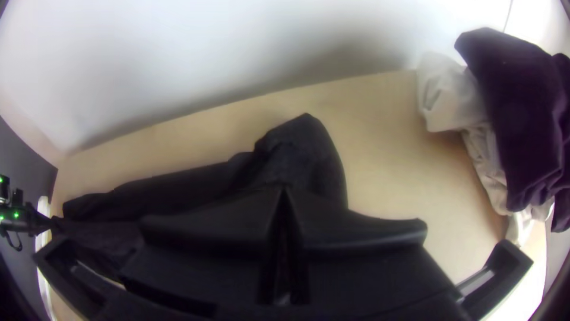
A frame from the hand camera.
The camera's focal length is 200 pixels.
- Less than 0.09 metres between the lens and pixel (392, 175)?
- nope
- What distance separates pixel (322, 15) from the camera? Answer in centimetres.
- 30.8 centimetres
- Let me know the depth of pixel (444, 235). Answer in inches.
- 5.6 inches
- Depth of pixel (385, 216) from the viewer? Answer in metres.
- 0.170 metres
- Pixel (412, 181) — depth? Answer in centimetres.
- 18.1 centimetres
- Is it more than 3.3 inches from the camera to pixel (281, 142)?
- yep
